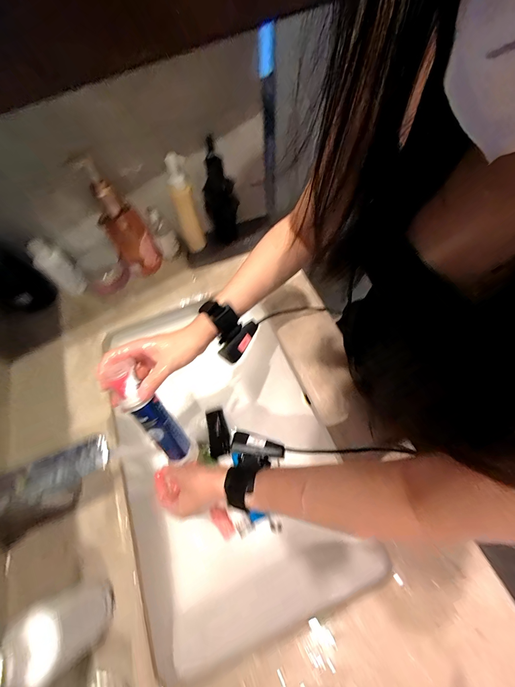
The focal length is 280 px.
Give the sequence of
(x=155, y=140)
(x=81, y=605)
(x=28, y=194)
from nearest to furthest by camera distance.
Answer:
(x=81, y=605) → (x=155, y=140) → (x=28, y=194)

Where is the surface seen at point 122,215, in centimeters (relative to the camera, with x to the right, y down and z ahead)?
(-23.6, -22.4, 48.3)

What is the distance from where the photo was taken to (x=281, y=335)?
51.0 centimetres

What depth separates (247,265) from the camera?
0.385m

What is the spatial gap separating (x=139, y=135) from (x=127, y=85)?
0.354ft

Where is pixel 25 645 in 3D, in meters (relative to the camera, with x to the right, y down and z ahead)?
(-0.210, 0.274, 0.249)

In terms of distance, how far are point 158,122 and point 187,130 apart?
5.6 centimetres

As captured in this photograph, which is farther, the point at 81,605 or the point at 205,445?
the point at 205,445

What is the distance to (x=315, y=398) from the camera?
1.494 feet

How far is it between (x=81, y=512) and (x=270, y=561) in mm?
324

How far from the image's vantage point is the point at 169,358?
13.41 inches

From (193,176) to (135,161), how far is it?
0.104 metres

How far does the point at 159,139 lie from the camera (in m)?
0.449

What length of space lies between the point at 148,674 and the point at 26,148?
0.733m

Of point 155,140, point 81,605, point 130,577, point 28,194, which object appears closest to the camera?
point 81,605

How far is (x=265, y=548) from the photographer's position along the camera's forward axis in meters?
0.501

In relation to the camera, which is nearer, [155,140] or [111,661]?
[111,661]

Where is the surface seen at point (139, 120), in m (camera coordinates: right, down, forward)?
(-0.172, -0.324, 0.401)

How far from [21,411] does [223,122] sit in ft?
2.046

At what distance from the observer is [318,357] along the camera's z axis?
48.0cm

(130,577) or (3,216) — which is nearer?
(130,577)

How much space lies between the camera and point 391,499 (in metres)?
0.241

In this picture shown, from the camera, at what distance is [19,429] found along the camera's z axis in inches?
19.32
